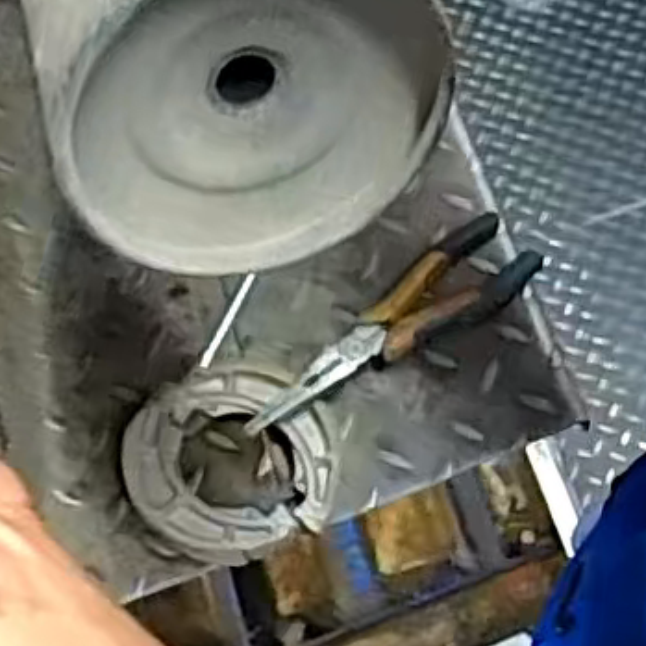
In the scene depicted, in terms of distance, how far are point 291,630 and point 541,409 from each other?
1176 mm

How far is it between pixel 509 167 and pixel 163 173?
1.571 metres

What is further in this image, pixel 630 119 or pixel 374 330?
pixel 630 119

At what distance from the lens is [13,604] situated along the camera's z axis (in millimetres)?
314

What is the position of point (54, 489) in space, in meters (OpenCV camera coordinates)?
(-0.155, 0.097, 0.694)

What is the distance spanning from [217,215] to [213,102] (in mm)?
35

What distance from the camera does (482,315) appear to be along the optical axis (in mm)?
674

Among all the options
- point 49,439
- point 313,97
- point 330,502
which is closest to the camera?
point 313,97

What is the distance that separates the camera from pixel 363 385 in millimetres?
671

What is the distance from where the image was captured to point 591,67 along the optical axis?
73.12 inches

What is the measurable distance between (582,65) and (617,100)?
9.3cm

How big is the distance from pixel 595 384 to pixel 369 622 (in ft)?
1.644

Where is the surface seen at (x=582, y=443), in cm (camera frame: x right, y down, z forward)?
(38.6, 17.9, 162.9)

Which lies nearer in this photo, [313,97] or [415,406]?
[313,97]

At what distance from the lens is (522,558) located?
5.497 ft

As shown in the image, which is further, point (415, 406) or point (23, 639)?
point (415, 406)

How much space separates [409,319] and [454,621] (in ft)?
3.887

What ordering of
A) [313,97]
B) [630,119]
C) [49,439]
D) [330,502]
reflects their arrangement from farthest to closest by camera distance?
[630,119]
[49,439]
[330,502]
[313,97]

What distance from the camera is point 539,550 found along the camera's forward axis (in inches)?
65.77

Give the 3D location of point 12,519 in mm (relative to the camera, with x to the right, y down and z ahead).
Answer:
(-85, 54, 332)

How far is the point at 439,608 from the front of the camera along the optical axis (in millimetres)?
1737

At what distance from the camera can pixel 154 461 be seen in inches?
26.22

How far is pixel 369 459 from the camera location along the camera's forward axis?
2.165ft
